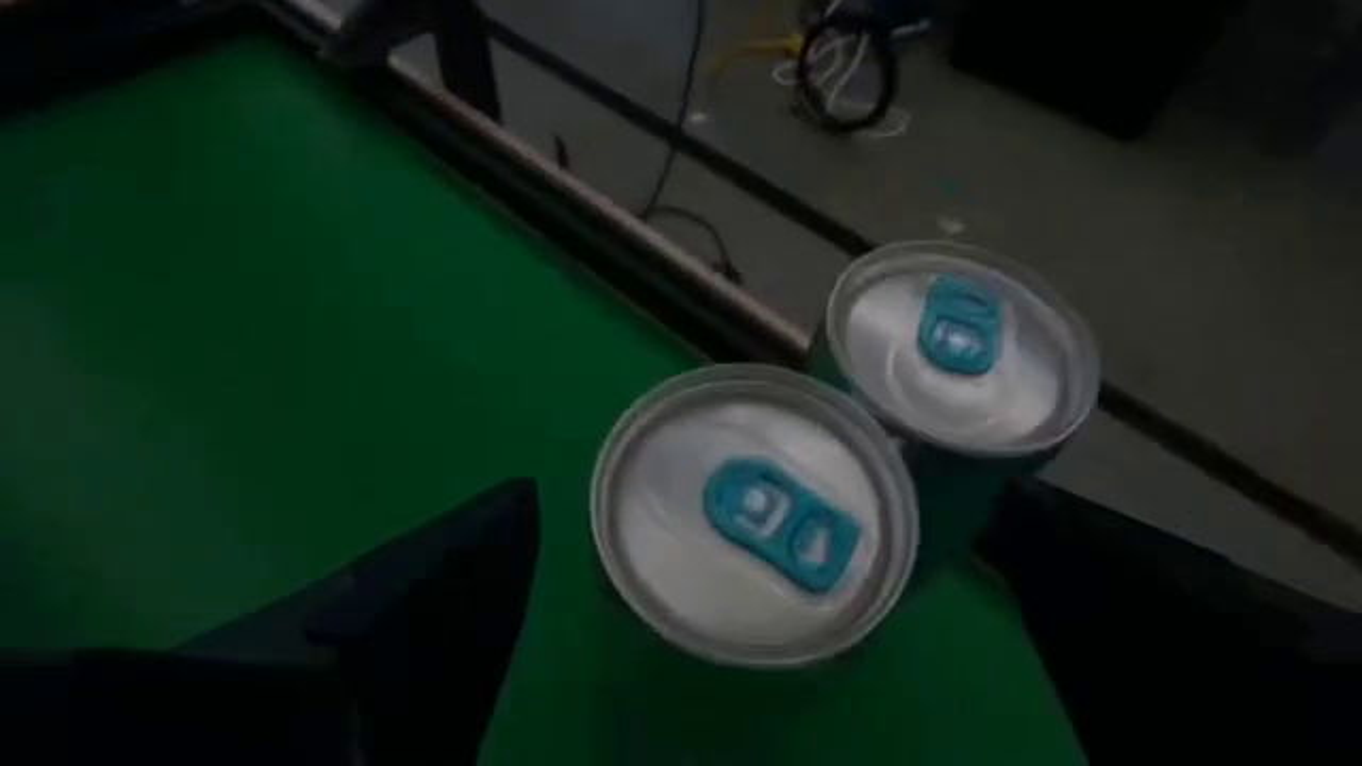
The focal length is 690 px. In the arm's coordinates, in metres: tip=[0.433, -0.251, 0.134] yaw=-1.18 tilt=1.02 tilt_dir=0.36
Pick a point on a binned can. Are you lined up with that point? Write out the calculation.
Binned can: pixel (952, 341)
Spot straight below the gripper: (751, 504)
Offset right in the image ≈ 0.040 m
Offset up in the image ≈ 0.035 m
Image right, in the arm's axes = (cos(yaw), sin(yaw)) = (cos(-1.18), sin(-1.18)) = (0.381, -0.925)
Image up, in the arm's axes = (-sin(yaw), cos(yaw)) = (0.925, 0.381)
Move = offset right × image right + offset up × image up = 0.040 × (0.381, -0.925) + 0.035 × (0.925, 0.381) = (0.048, -0.024) m
Target = tip + move = (0.433, -0.251) + (0.048, -0.024) = (0.481, -0.275) m
Length of the move = √(0.048² + (-0.024)²) = 0.054 m
Lined up (within 0.02 m)? 0.054 ≥ 0.02, so no
